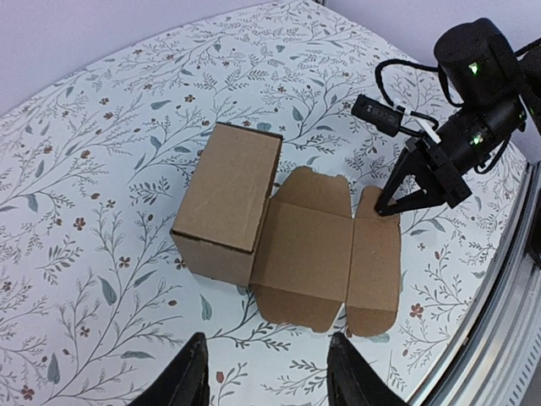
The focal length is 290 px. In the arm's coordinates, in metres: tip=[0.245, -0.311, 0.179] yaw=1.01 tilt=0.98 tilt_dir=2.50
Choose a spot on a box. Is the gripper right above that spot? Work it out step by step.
Box: pixel (308, 258)
Where the gripper would land: (246, 352)
Offset right in the image ≈ 0.062 m
Offset up in the image ≈ 0.097 m
Image right, in the arm's axes = (cos(yaw), sin(yaw)) = (cos(1.01), sin(1.01)) = (0.532, 0.847)
Image up, in the arm's axes = (-sin(yaw), cos(yaw)) = (-0.847, 0.532)
Move = offset right · image right + offset up · image up = 0.062 · (0.532, 0.847) + 0.097 · (-0.847, 0.532) = (-0.049, 0.104) m
Goal = tip + move = (0.245, -0.311) + (-0.049, 0.104) = (0.196, -0.207) m
Distance to move = √((-0.049)² + 0.104²) = 0.115 m
Lined up (within 0.02 m)? 0.115 ≥ 0.02, so no
